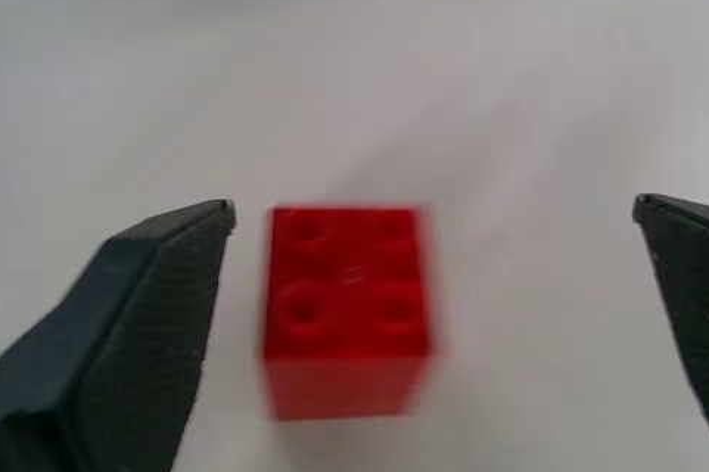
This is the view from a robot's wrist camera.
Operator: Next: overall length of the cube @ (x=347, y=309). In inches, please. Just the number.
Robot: 1.9
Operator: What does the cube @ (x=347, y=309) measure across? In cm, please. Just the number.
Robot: 3.2
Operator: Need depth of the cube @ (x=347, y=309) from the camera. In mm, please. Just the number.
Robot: 112
